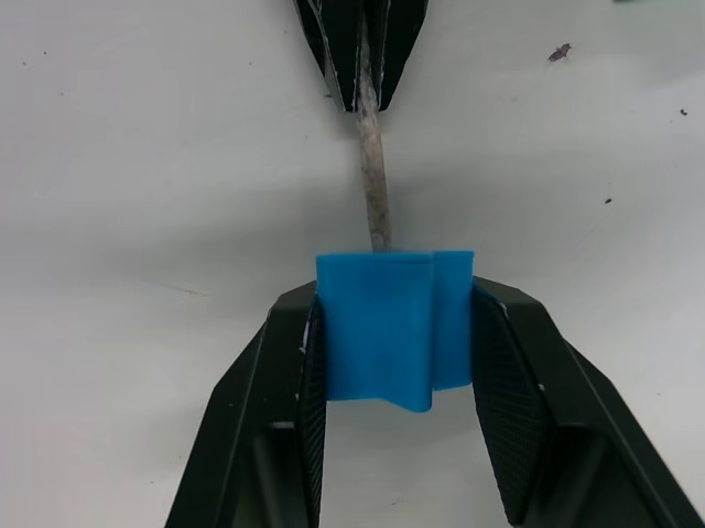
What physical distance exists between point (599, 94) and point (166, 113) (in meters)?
0.112

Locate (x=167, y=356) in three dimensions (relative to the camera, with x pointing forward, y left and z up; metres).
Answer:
(0.099, 0.043, -0.022)

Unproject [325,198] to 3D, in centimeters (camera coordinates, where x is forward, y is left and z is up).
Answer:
(10.3, 0.7, 1.5)

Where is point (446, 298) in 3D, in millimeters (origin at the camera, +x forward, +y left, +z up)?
(84, -18, -8)

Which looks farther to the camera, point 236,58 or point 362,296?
point 236,58

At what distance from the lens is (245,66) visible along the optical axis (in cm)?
10.2

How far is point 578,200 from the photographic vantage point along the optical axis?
0.375 feet

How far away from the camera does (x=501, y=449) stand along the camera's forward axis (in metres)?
0.074

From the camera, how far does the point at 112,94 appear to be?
9.8cm

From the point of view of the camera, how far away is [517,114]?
0.368 ft

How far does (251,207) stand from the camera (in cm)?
10.2

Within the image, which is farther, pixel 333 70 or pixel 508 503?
pixel 333 70

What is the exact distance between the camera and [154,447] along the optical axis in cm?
9.7

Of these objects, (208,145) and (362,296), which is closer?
(362,296)

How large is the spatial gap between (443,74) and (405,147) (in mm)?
22

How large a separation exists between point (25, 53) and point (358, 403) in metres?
0.107

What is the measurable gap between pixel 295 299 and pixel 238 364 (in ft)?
0.059

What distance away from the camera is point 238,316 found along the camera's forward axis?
101mm

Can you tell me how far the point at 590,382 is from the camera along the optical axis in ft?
0.204

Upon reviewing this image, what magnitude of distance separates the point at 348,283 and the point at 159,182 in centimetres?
5.3
